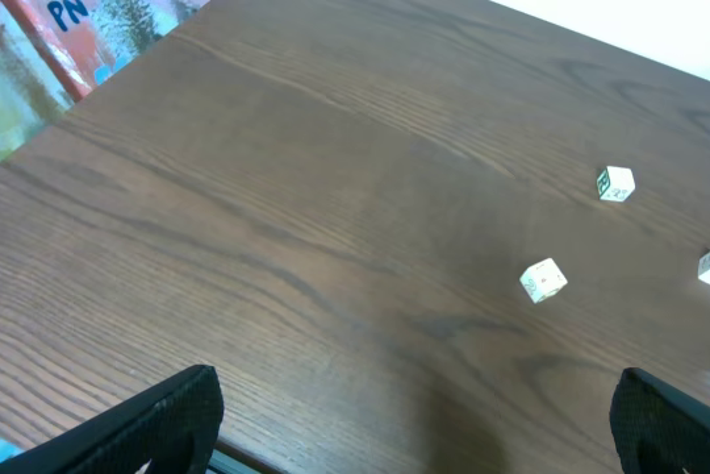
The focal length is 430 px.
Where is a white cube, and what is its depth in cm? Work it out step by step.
Pixel: (543, 281)
Endpoints: (527, 290), (559, 269)
Apparent size = sqrt((559 - 527)^2 + (290 - 269)^2) = 38 px
Real size: about 3.8 cm
Depth = focal length * real size / apparent size = 430 * 3.8 / 38 = 43.0 cm
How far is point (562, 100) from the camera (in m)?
0.604
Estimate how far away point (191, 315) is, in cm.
39.4
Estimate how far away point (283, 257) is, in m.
0.435
